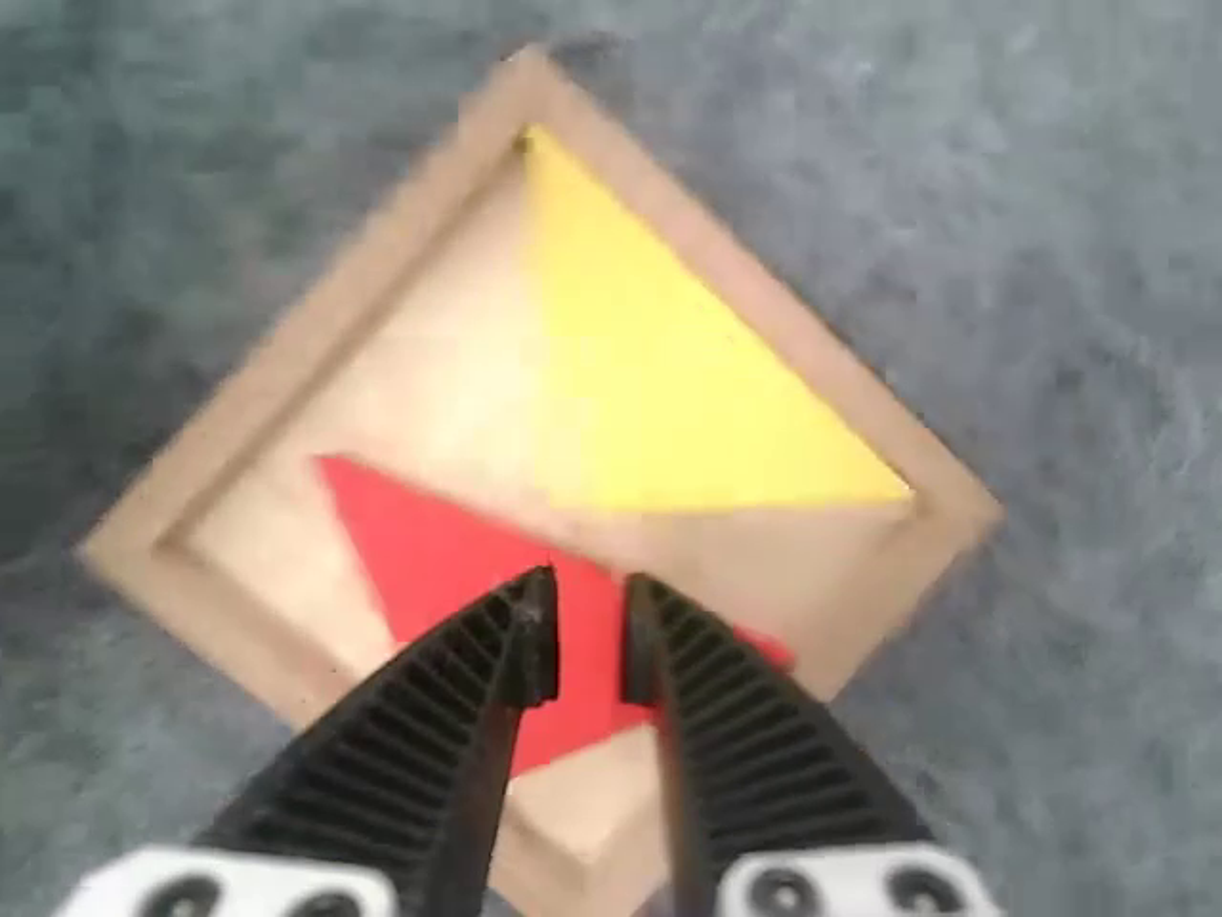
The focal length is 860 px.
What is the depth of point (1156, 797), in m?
0.186
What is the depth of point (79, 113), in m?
0.155
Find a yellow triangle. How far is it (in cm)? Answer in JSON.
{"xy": [684, 415], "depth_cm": 16.3}
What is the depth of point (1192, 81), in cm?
17.2
